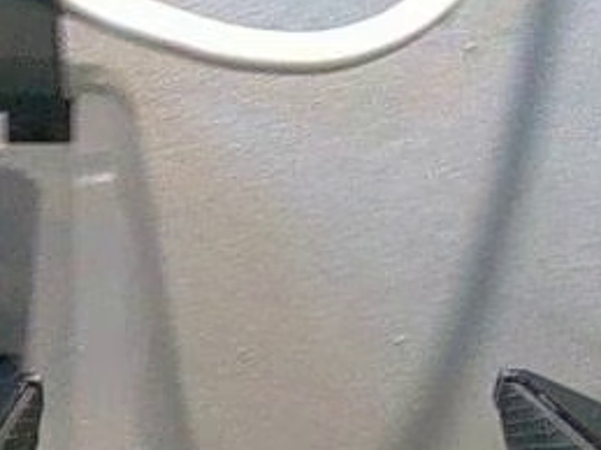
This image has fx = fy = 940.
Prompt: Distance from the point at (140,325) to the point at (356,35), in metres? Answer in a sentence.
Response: The distance separating the point at (356,35) and the point at (140,325) is roughly 0.206 m.

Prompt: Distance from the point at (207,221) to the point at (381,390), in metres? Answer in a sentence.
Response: The distance separating the point at (381,390) and the point at (207,221) is roughly 0.187 m.

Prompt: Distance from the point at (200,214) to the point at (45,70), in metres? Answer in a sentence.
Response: The distance separating the point at (45,70) and the point at (200,214) is roughly 0.227 m.

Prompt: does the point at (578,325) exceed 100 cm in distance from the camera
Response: no

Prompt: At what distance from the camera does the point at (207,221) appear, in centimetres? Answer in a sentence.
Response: Looking through the camera, the point at (207,221) is about 61.1 cm away.

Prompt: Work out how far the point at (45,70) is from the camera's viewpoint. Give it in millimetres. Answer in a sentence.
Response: The point at (45,70) sits 393 mm from the camera.

